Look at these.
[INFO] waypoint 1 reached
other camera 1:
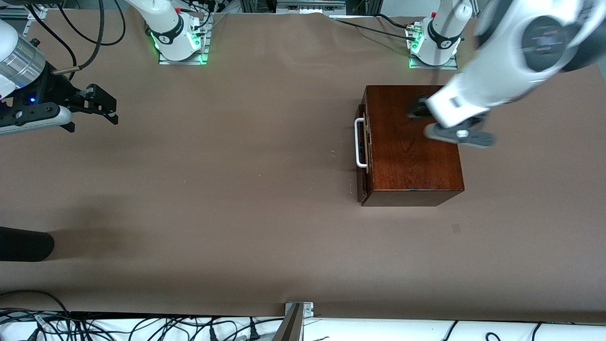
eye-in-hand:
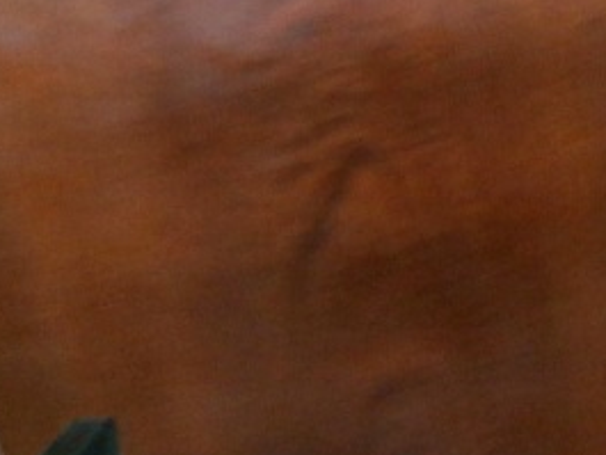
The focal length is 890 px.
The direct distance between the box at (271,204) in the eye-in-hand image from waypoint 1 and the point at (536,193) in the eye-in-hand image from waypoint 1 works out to 3.6 inches.
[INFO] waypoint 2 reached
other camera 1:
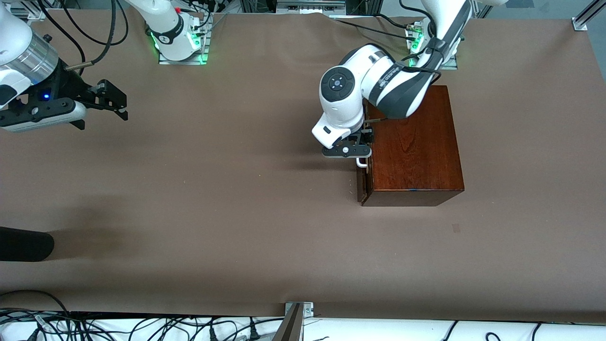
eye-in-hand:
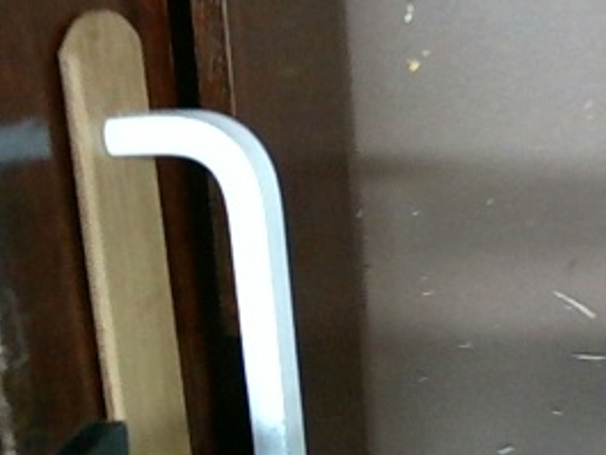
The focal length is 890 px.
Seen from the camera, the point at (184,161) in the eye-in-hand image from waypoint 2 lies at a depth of 7.5 inches.
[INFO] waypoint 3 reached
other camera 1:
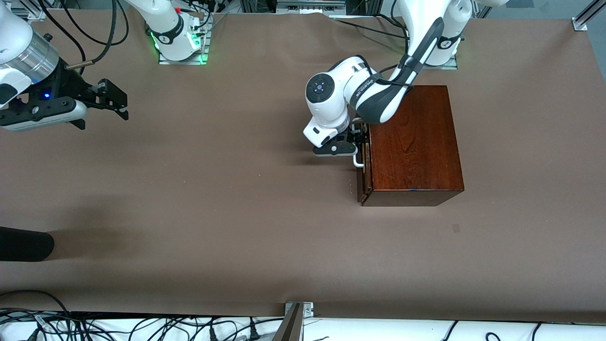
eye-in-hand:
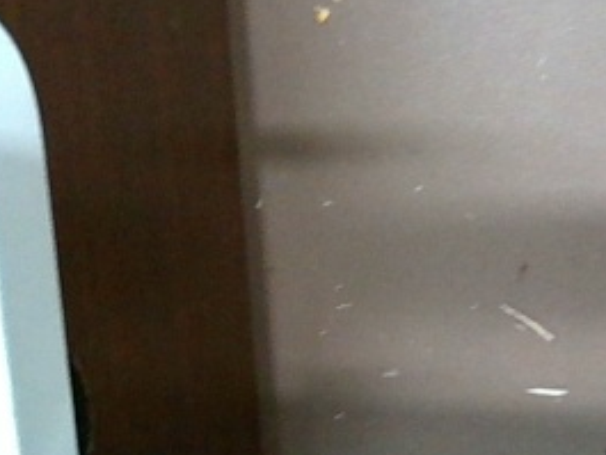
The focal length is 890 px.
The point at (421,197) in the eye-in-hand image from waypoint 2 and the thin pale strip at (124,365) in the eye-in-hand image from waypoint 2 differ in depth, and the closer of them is the thin pale strip at (124,365) in the eye-in-hand image from waypoint 2.
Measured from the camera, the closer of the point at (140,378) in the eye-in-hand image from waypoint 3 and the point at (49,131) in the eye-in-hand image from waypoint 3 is the point at (49,131) in the eye-in-hand image from waypoint 3.
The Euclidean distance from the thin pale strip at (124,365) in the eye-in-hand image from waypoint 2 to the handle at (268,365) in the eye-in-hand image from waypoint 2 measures 1.1 inches.
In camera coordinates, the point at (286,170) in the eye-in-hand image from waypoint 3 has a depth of 10.4 inches.
